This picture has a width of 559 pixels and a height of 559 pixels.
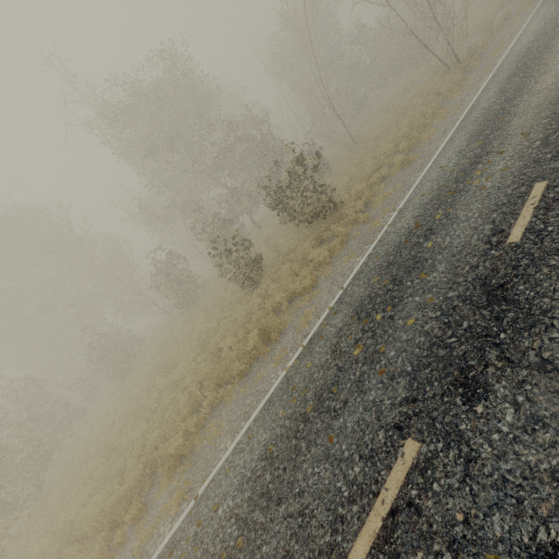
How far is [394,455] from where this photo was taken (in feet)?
11.5

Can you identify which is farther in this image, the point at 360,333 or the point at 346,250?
the point at 346,250

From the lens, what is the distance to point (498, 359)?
3.43 m

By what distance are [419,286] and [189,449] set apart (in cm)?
698

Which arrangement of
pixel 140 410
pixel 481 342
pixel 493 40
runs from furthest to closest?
1. pixel 493 40
2. pixel 140 410
3. pixel 481 342

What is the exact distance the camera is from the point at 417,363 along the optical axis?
417 centimetres

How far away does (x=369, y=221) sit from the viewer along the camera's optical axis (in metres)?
9.74

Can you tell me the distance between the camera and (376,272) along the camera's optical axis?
22.4ft

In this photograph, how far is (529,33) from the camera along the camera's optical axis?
1090 centimetres

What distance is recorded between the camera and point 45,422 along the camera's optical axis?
17.9m

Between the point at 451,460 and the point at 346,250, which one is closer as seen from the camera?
the point at 451,460

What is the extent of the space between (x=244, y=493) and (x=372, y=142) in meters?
18.0

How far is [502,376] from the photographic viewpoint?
3271mm

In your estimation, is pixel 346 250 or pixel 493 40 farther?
pixel 493 40

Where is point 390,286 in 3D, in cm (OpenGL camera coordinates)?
(238, -14, -598)

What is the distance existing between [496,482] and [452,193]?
6.11 metres

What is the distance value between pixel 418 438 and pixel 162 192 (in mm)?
23115

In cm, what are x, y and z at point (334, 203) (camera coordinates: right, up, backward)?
(237, 332, -1214)

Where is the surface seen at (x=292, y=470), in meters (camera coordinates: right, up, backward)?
(0.20, -3.05, -4.46)

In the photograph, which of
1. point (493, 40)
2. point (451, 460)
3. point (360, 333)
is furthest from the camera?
point (493, 40)

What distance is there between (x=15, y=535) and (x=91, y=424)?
5.51 meters

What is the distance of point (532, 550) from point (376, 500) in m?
1.43

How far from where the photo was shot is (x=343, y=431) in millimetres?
4277
